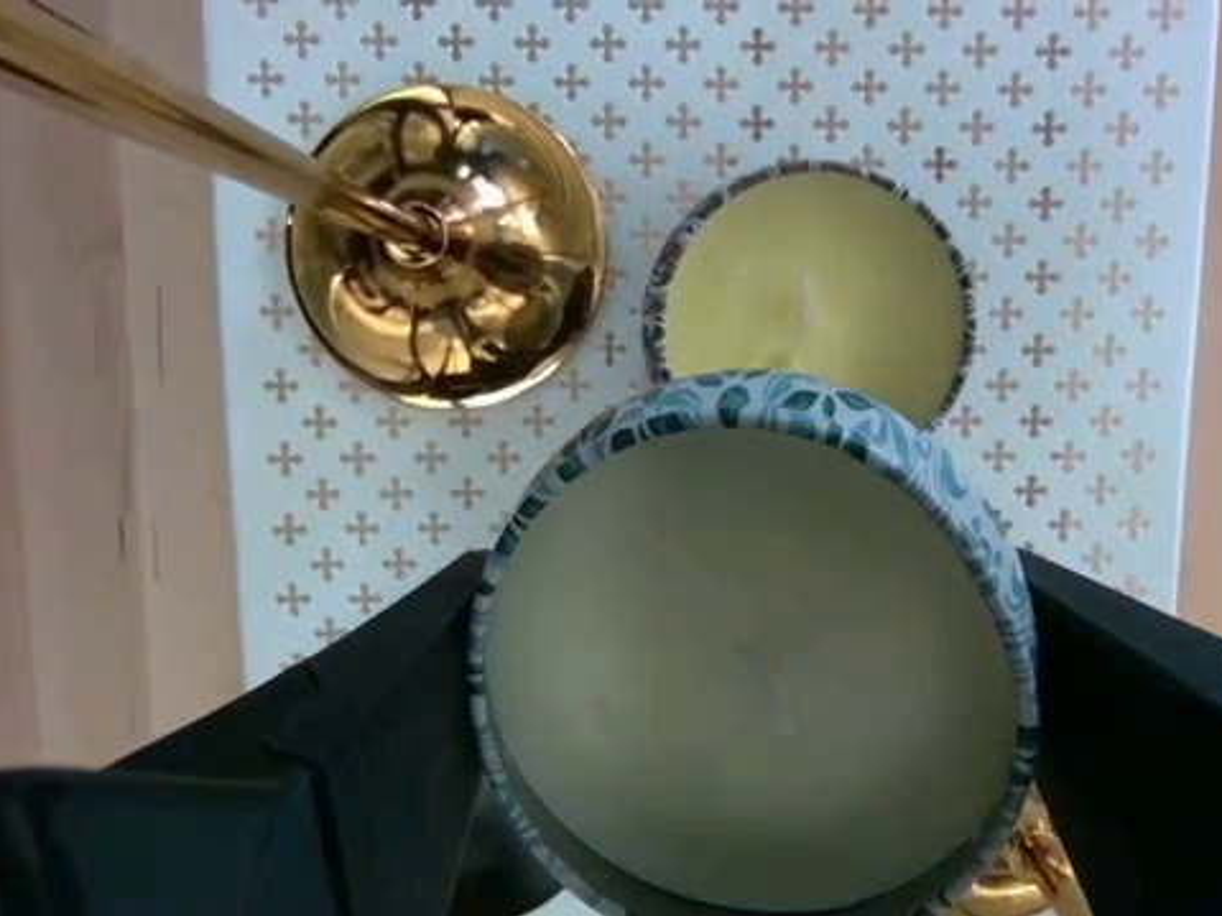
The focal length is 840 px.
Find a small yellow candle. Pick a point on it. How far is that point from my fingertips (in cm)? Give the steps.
Where the fingertips would meet: pixel (765, 608), depth ≈ 10.9 cm
Small yellow candle: pixel (815, 292), depth ≈ 15.2 cm
Forward = object depth − fingertip depth = 15.2 − 10.9 = 4.3 cm
Right of the fingertips ≈ 1.3 cm
Down from the fingertips ≈ -5.0 cm
Distance = √(forward² + right² + down²) = √(4.3² + 1.3² + (-5.0)²) = 6.7 cm
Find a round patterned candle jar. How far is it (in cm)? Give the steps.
Location: (756, 700)
Opposite edges: (473, 642), (1031, 642)
Size in pixels = 1031 − 473 = 558 px
True size ≈ 5.7 cm
Distance = focal length × true size ÷ size in pixels = 840 × 5.7 ÷ 558 = 8.6 cm
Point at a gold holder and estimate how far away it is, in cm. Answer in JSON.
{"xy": [445, 205], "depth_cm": 16.1}
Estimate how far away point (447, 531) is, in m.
0.188
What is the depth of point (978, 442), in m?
0.189
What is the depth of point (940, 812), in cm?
8.7
